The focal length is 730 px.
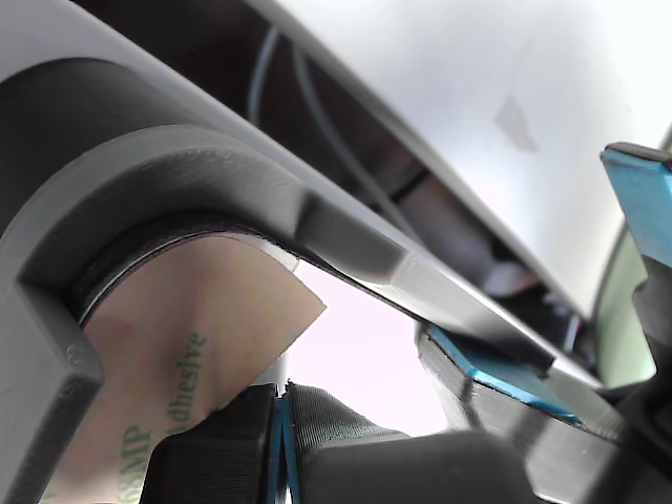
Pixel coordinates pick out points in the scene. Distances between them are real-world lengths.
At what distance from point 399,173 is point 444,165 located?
0.03 m

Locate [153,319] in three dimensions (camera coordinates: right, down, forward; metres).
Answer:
(-0.029, 0.008, 0.107)

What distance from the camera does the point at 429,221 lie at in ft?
1.13

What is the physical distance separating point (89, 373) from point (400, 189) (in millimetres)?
244

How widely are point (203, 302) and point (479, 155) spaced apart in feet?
0.84

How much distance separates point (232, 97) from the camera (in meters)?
0.23

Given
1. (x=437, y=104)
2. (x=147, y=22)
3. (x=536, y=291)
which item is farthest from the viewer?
(x=536, y=291)

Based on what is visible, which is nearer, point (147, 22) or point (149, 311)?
point (149, 311)

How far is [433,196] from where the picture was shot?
33.7 centimetres

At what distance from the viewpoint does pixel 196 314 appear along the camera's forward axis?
0.370 feet

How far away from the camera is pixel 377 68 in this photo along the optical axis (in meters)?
0.27

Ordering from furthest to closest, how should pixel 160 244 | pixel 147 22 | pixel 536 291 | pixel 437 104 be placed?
pixel 536 291, pixel 437 104, pixel 147 22, pixel 160 244

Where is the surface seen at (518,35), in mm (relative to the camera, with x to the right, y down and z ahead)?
(81, -110, 317)

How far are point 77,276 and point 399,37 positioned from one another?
7.83 inches

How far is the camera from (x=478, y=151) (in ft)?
1.12

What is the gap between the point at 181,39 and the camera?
204 millimetres

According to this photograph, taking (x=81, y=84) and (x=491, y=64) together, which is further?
(x=491, y=64)

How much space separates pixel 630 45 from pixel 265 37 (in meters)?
0.28

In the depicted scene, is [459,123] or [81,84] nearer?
[81,84]

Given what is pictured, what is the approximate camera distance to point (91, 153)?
0.10 meters

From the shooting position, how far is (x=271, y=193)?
0.12m

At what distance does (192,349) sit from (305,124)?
0.518 ft

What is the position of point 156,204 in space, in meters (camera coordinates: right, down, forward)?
(-0.029, -0.010, 0.106)
